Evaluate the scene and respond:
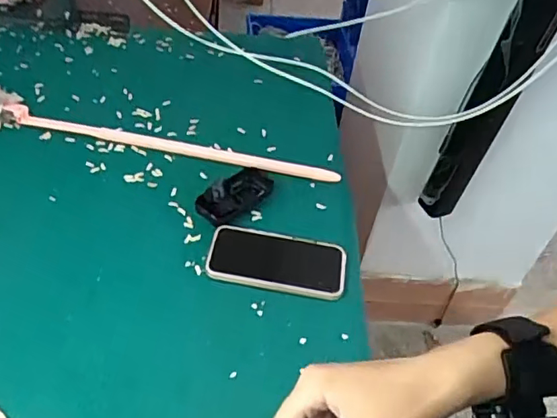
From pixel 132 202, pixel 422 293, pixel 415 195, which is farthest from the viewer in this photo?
pixel 422 293

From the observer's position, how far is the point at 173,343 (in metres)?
0.582

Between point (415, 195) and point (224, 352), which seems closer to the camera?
point (224, 352)

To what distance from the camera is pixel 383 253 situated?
4.045 ft

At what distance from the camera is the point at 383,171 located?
3.584 feet

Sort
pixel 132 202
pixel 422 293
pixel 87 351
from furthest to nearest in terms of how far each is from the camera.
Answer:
1. pixel 422 293
2. pixel 132 202
3. pixel 87 351

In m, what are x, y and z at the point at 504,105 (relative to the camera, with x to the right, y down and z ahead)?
(0.363, -0.167, 0.879)

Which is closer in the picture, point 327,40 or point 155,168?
point 155,168

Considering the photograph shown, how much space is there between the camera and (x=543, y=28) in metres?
0.780

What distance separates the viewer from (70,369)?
55.2 cm

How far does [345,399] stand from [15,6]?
104.0 centimetres

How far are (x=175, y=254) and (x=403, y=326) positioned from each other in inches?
38.12

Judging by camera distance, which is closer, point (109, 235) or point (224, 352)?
point (224, 352)

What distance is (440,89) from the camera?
45.10 inches

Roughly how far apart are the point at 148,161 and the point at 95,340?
0.279 meters

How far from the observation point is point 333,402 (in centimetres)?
32.0

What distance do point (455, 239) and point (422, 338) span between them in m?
0.387

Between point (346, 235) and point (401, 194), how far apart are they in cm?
51.7

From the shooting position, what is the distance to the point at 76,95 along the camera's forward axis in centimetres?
84.5

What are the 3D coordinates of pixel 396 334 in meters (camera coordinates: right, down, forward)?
(0.321, 0.343, 1.481)

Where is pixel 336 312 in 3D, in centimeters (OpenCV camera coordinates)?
(6.6, 11.7, 61.4)

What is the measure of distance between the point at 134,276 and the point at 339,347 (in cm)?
25.2

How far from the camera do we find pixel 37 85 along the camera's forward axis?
33.12 inches
